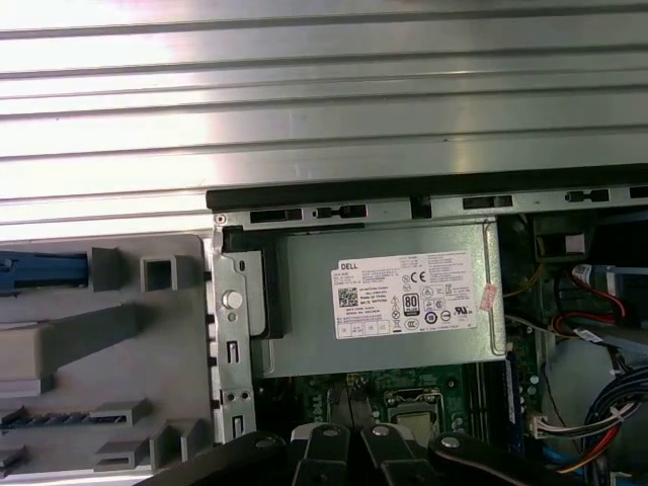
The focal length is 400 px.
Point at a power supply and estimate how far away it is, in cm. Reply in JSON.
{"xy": [390, 298], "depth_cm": 21.8}
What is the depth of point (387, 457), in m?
0.10
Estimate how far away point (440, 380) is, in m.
0.36
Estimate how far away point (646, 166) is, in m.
0.21
